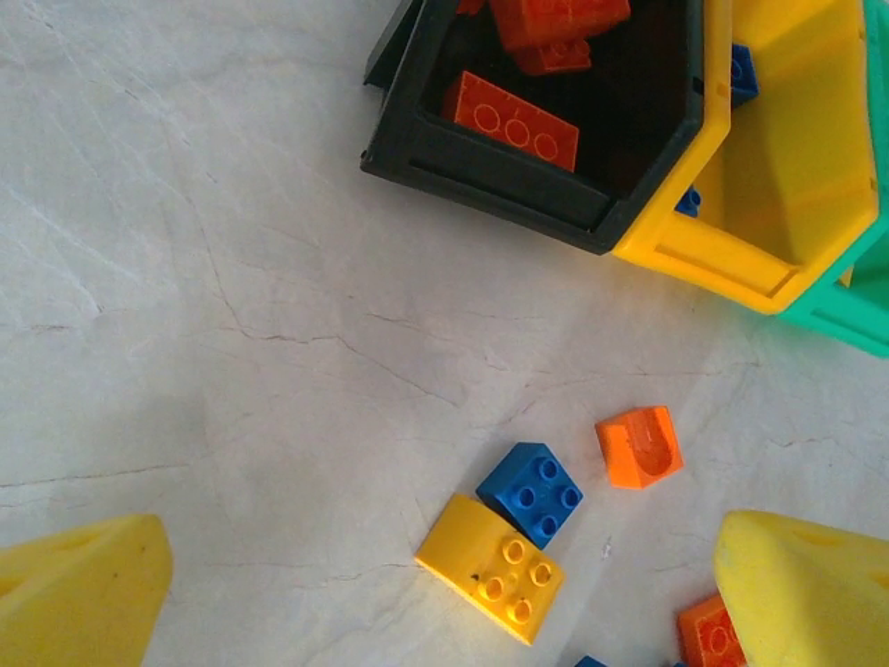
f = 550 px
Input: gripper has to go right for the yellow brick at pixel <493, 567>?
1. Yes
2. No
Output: 1
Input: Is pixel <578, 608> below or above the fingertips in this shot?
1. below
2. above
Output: 1
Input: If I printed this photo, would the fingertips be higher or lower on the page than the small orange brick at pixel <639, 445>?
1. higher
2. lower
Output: 2
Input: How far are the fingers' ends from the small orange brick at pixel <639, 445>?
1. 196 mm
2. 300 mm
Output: 1
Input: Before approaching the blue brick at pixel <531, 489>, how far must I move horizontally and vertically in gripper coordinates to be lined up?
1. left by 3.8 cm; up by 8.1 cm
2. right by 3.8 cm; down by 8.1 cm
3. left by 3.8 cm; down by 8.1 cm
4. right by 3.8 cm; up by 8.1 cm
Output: 2
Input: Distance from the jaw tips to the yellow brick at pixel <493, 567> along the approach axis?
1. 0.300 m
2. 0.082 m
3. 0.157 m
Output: 2
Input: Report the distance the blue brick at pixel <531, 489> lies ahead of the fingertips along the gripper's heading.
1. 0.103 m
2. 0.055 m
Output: 1
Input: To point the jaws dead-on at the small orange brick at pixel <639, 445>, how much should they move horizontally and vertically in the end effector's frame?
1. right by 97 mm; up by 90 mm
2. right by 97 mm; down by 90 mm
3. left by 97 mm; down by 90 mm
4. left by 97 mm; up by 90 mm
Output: 2
